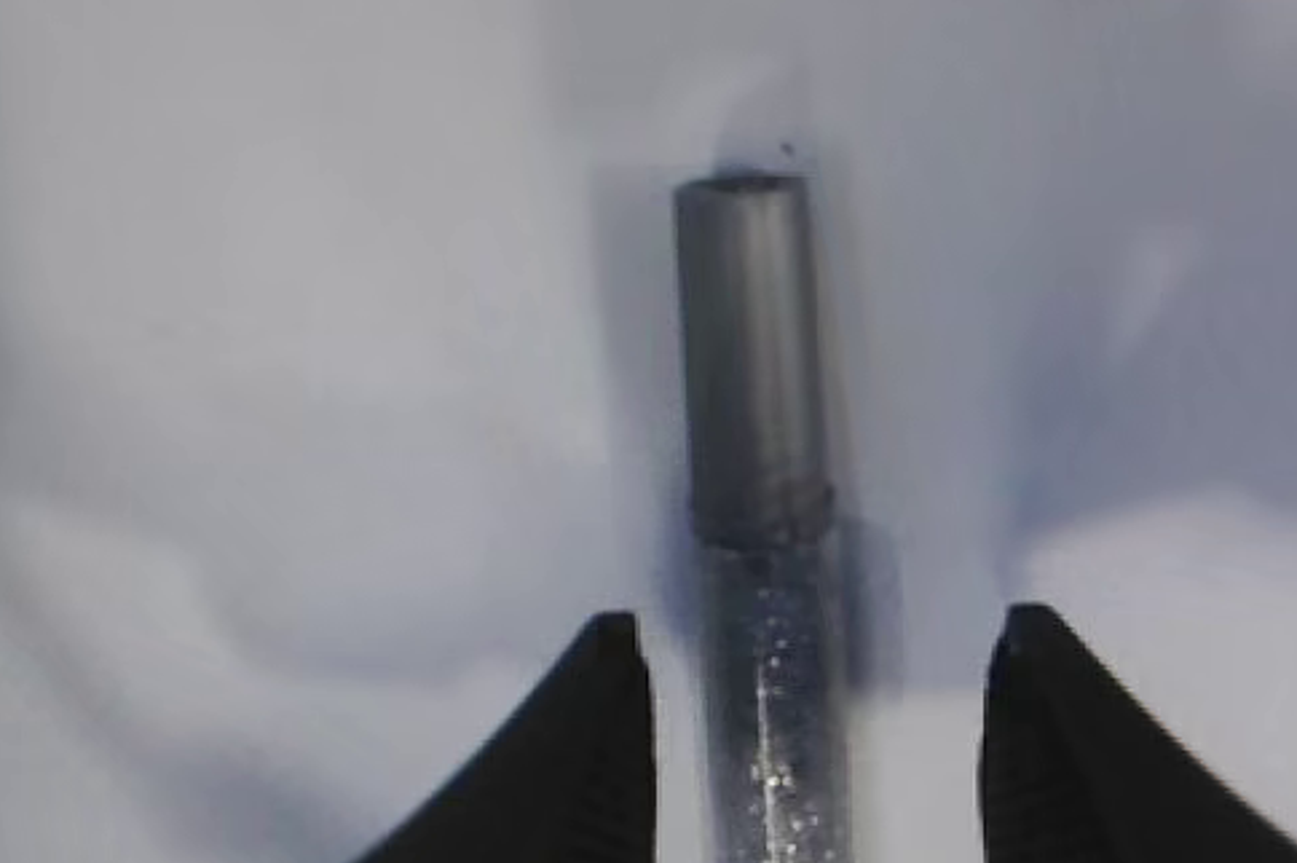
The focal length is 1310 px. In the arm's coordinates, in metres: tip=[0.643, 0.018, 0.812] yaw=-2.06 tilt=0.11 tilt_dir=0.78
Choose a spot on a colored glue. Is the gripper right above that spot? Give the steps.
Colored glue: pixel (765, 687)
Going straight down, the gripper lands at: (813, 627)
Offset right in the picture ≈ -0.004 m
Offset up in the picture ≈ -0.007 m
Picture right, in the arm's axes = (cos(yaw), sin(yaw)) = (cos(-2.06), sin(-2.06)) = (-0.470, -0.883)
Picture up, in the arm's axes = (-sin(yaw), cos(yaw)) = (0.883, -0.470)
Move = offset right × picture right + offset up × picture up = -0.004 × (-0.470, -0.883) + (-0.007) × (0.883, -0.470) = (-0.004, 0.007) m
New position = tip + move = (0.643, 0.018) + (-0.004, 0.007) = (0.639, 0.025) m
Length of the move = √((-0.004)² + 0.007²) = 0.008 m
Lined up (within 0.02 m)? 0.008 < 0.02, so yes
